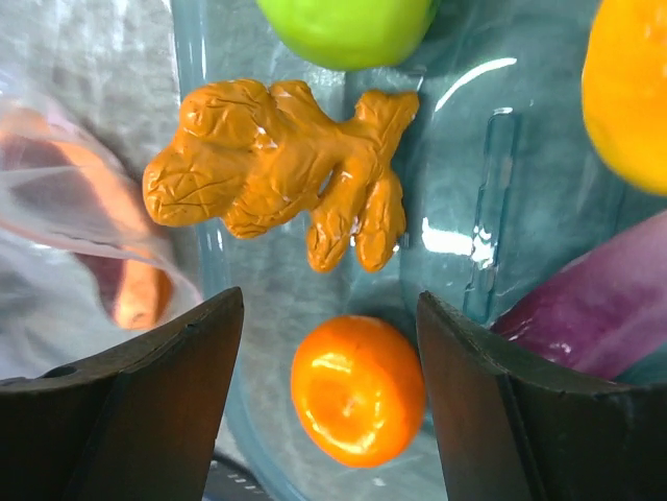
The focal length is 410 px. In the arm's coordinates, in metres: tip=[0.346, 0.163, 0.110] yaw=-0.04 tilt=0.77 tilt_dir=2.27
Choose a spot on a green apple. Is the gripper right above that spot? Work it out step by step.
Green apple: pixel (348, 36)
Where the gripper would land: (429, 233)
Error right in the image ≈ -0.011 m
Error up in the image ≈ 0.091 m
Image right, in the arm's axes = (cos(yaw), sin(yaw)) = (cos(-0.04), sin(-0.04)) = (0.999, -0.040)
Image up, in the arm's axes = (-sin(yaw), cos(yaw)) = (0.040, 0.999)
Move = error right × image right + error up × image up = -0.011 × (0.999, -0.040) + 0.091 × (0.040, 0.999) = (-0.007, 0.091) m
New position = tip + move = (0.346, 0.163) + (-0.007, 0.091) = (0.339, 0.254) m
Distance to move = √((-0.007)² + 0.091²) = 0.091 m
Lined up (within 0.02 m)? 0.091 ≥ 0.02, so no
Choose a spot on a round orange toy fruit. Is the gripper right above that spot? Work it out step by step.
Round orange toy fruit: pixel (357, 380)
Where the gripper would land: (429, 233)
Error right in the image ≈ -0.012 m
Error up in the image ≈ -0.068 m
Image right, in the arm's axes = (cos(yaw), sin(yaw)) = (cos(-0.04), sin(-0.04)) = (0.999, -0.040)
Image up, in the arm's axes = (-sin(yaw), cos(yaw)) = (0.040, 0.999)
Move = error right × image right + error up × image up = -0.012 × (0.999, -0.040) + (-0.068) × (0.040, 0.999) = (-0.015, -0.067) m
New position = tip + move = (0.346, 0.163) + (-0.015, -0.067) = (0.331, 0.096) m
Distance to move = √((-0.015)² + (-0.067)²) = 0.069 m
Lined up (within 0.02 m)? 0.069 ≥ 0.02, so no
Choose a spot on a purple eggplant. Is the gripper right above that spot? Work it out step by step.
Purple eggplant: pixel (594, 318)
Where the gripper would land: (429, 233)
Error right in the image ≈ 0.083 m
Error up in the image ≈ -0.008 m
Image right, in the arm's axes = (cos(yaw), sin(yaw)) = (cos(-0.04), sin(-0.04)) = (0.999, -0.040)
Image up, in the arm's axes = (-sin(yaw), cos(yaw)) = (0.040, 0.999)
Move = error right × image right + error up × image up = 0.083 × (0.999, -0.040) + (-0.008) × (0.040, 0.999) = (0.083, -0.011) m
New position = tip + move = (0.346, 0.163) + (0.083, -0.011) = (0.429, 0.152) m
Distance to move = √(0.083² + (-0.011)²) = 0.084 m
Lined up (within 0.02 m)? 0.084 ≥ 0.02, so no
